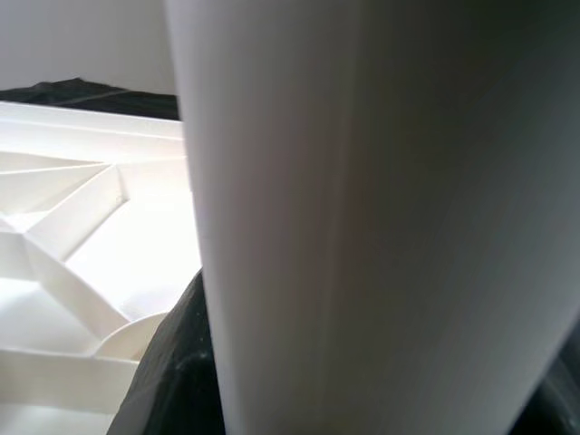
How far does the surface at [325, 315] lie from the point of view of this shot? Give it in meters. Tell me briefly.
It's 0.054 m away.
If I drew a straight line from the surface at [248, 332] to the surface at [506, 248], how long would it be? Give it in meters. Tell me briefly.
About 0.041 m apart.
Give the 3D distance separating the surface at [325, 315] and the surface at [90, 244]. Give it in meters. Tell me briefly.
I'd say 0.251 m.
Please compute the straight-line distance between the surface at [521, 295] and the surface at [71, 243]. Give it in meters. Tell me briefly.
I get 0.271 m.
From this vantage point, how far off is the surface at [90, 244]? Give it in meters. Tell me briefly.
Its depth is about 0.259 m.
Out of the surface at [506, 248] and the surface at [71, 243], which is closer in? Tell me briefly.
Should be the surface at [506, 248].
How far is the surface at [521, 295] from where the picture was taken? Give it in meters. Tell me briefly.
Its depth is about 0.053 m.
